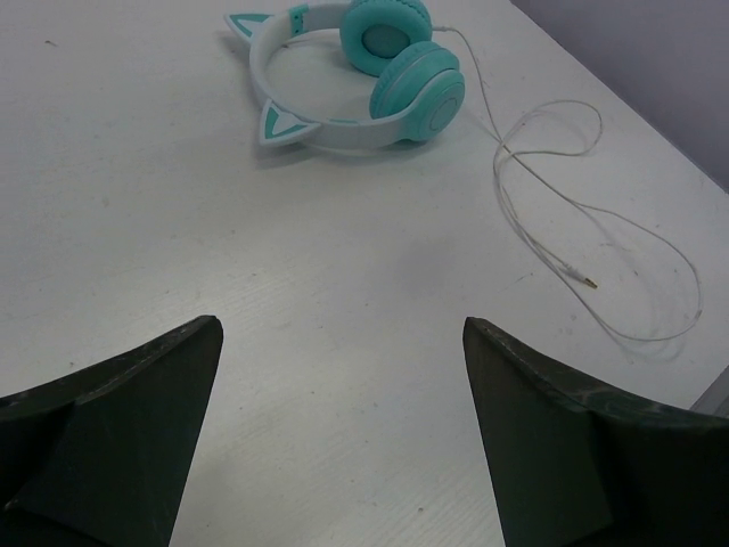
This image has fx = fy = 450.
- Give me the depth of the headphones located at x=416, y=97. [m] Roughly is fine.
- 0.37 metres
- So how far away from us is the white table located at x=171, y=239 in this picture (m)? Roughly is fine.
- 0.31 metres
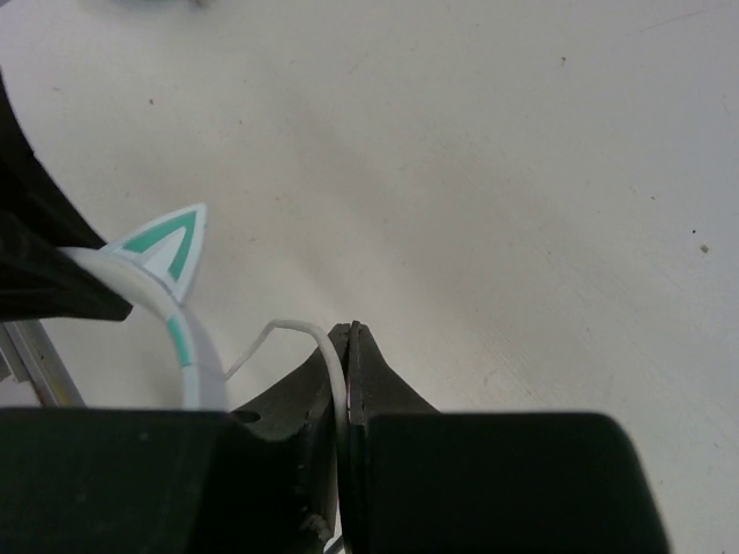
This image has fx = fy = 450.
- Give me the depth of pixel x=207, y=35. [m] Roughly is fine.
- 0.48 metres
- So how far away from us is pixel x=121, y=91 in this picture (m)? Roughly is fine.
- 0.47 metres
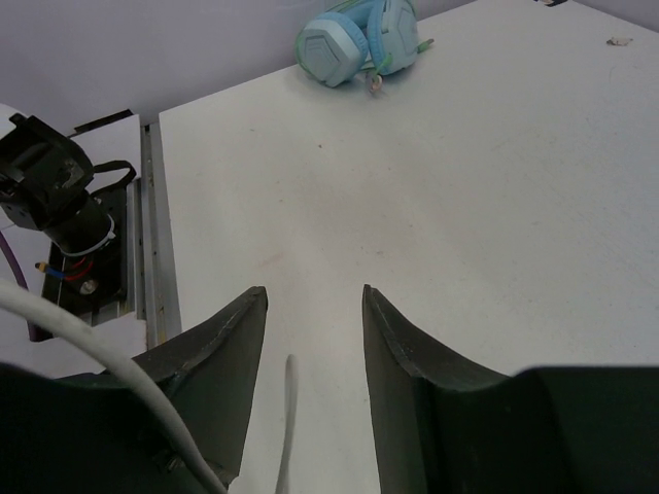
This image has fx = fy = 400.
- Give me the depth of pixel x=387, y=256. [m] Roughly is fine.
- 0.39 metres
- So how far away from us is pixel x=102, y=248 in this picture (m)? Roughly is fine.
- 0.46 metres
